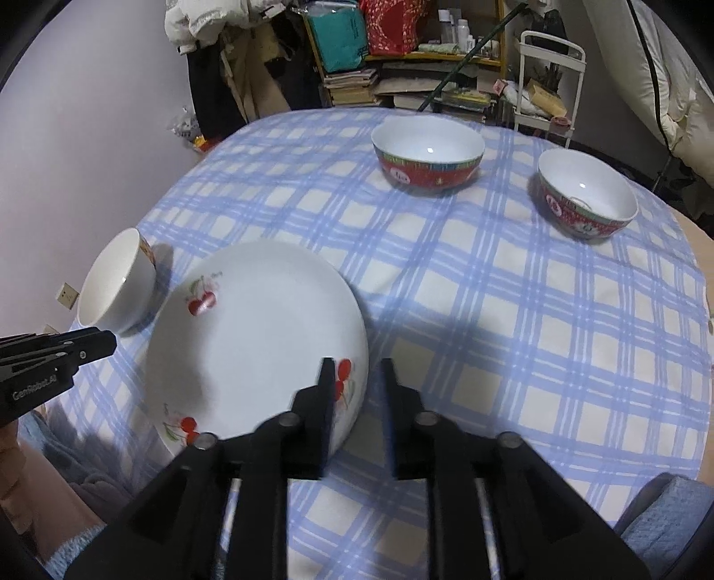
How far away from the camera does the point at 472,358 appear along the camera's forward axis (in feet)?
0.572

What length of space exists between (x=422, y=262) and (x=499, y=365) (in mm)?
100

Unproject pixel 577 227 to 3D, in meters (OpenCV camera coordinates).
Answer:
(0.198, -0.061, 0.182)

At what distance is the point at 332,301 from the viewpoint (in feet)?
0.628

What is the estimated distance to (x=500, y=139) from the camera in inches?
11.74

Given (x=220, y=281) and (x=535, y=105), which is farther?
(x=535, y=105)

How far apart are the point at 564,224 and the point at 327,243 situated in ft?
0.744

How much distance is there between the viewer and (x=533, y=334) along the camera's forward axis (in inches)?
6.75

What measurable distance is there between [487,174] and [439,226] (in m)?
0.104

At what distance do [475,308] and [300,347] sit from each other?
0.133 meters

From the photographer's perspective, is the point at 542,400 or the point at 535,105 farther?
the point at 535,105

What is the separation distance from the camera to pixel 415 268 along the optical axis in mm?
215

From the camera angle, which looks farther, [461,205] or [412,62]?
[412,62]

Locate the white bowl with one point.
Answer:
[116, 285]

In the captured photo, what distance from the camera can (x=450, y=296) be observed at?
19.9 cm

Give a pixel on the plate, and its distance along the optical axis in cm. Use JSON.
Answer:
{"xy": [254, 343], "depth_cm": 20.6}

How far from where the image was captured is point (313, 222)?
259 mm

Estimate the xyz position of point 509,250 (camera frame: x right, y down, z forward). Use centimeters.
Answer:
(13.2, -3.9, 20.8)

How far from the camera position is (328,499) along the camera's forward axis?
143 mm
